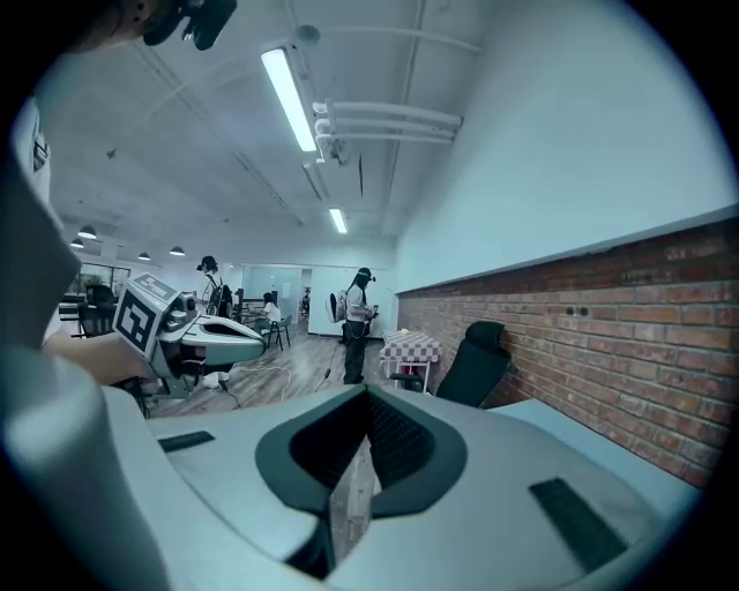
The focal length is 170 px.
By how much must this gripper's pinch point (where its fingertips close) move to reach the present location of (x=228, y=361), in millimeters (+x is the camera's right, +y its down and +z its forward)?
(-168, 30, 67)

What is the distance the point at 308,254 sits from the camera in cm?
450.7

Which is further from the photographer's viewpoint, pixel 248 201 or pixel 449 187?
pixel 248 201

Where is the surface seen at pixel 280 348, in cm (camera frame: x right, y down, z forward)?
(-185.5, 110.0, 330.9)

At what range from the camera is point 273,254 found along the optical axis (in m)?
4.488

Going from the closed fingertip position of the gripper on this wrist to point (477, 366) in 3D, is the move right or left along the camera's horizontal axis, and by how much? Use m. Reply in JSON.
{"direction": "right", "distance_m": 0.668}

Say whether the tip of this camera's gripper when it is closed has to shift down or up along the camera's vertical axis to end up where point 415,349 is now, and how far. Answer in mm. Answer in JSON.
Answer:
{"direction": "down", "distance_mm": 499}

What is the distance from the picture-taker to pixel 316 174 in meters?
1.871

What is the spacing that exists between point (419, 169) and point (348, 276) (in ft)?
10.000

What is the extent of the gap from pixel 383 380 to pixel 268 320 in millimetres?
2583

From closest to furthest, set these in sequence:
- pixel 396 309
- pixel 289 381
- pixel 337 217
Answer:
pixel 289 381, pixel 337 217, pixel 396 309

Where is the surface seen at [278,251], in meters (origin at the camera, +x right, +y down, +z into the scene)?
(-2.538, -1.243, 4.492)

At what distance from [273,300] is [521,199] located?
3.930 m

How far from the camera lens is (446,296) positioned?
68.79 inches

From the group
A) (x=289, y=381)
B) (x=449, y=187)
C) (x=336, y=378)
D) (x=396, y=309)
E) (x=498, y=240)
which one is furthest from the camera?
(x=396, y=309)

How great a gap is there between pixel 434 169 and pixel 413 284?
62.10 inches

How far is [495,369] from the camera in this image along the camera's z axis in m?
0.763

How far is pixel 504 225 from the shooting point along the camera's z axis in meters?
0.751

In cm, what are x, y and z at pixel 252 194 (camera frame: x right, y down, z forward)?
(-243.8, -210.5, 293.1)

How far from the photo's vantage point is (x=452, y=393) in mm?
1010

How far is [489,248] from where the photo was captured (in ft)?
2.933

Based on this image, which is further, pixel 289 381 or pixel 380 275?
pixel 380 275

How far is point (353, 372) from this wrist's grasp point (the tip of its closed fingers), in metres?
2.140

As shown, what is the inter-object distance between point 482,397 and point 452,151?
6.229ft

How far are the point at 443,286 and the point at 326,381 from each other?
6.208ft

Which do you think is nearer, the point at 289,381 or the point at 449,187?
the point at 449,187

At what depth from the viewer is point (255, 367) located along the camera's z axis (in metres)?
2.264
